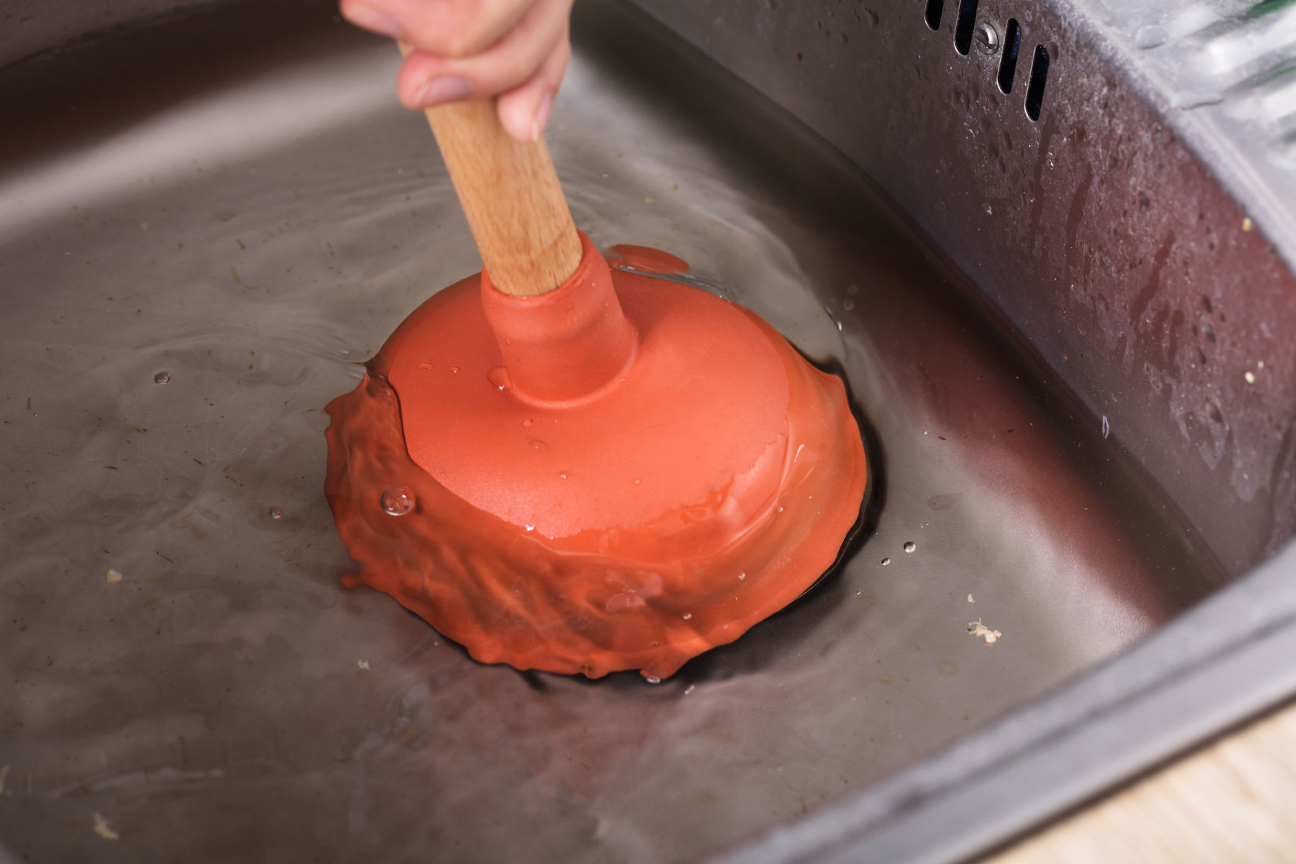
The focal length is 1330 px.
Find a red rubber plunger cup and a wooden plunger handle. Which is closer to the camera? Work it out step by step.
Red rubber plunger cup: pixel (586, 447), depth ≈ 35.1 cm
Wooden plunger handle: pixel (507, 198), depth ≈ 30.7 cm
Compare the depths: 30.7 < 35.1
Closer to the camera: wooden plunger handle
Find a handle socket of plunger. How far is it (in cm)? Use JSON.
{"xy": [563, 334], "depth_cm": 33.6}
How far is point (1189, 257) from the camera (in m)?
0.334
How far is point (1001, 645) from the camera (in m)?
0.362
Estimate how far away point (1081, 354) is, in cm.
39.2
